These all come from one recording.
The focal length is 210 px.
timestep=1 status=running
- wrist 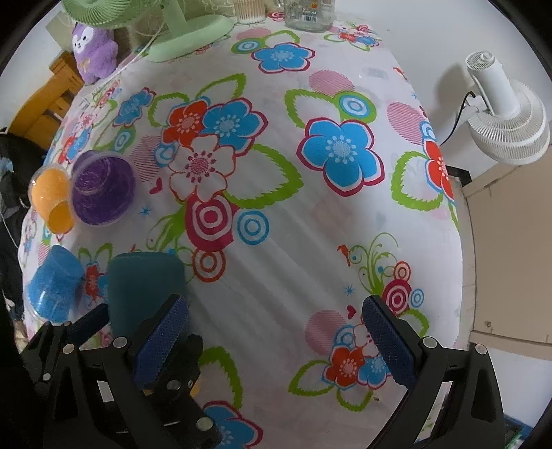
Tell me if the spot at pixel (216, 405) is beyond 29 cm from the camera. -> nope
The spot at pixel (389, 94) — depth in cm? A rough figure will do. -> about 19 cm
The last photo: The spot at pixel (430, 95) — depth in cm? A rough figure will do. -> about 42 cm
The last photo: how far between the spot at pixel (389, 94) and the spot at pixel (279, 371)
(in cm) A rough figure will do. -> about 31 cm
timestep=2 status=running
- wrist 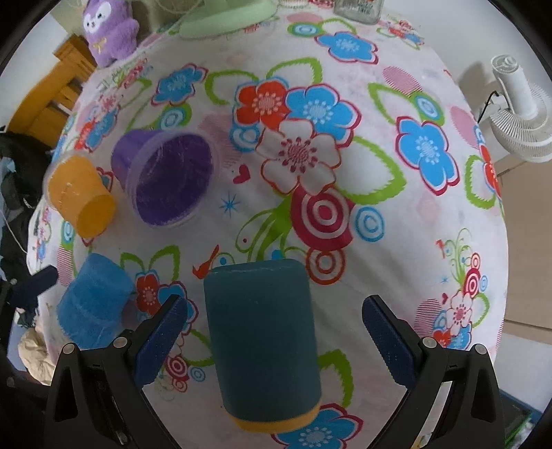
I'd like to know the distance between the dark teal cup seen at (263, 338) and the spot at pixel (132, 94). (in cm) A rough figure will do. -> about 34 cm
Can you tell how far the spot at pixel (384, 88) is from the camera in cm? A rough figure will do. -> about 16 cm
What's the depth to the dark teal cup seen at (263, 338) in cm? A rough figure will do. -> about 10 cm
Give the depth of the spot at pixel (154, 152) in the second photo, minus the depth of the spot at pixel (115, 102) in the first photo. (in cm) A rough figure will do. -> -13 cm
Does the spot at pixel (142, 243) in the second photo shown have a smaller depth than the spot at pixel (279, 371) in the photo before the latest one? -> nope
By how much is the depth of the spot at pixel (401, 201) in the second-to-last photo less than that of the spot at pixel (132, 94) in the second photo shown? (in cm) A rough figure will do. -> 4 cm
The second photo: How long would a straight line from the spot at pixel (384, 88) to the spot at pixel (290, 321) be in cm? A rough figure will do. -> about 24 cm
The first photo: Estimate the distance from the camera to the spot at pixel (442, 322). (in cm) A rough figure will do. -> about 14 cm
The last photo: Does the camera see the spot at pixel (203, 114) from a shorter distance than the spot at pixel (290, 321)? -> nope
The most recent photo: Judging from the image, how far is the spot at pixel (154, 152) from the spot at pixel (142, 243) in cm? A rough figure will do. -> about 10 cm
